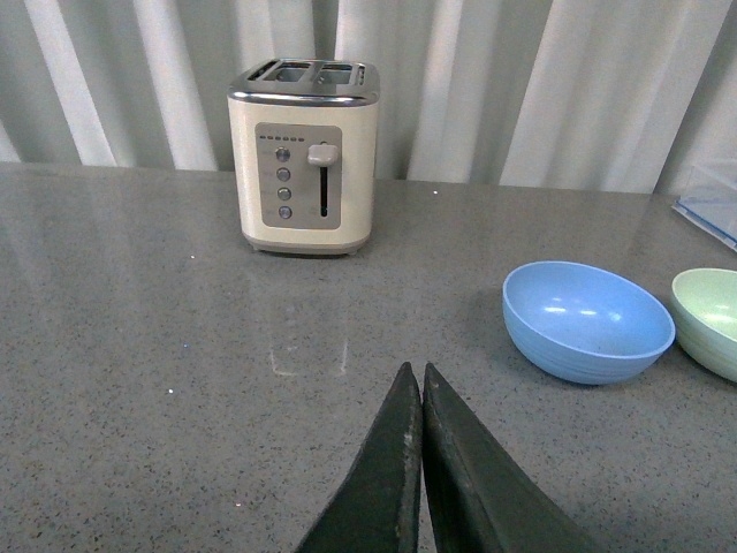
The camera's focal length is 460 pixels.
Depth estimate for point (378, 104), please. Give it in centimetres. 44.5 cm
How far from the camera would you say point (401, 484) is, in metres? 0.065 m
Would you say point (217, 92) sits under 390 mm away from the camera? No
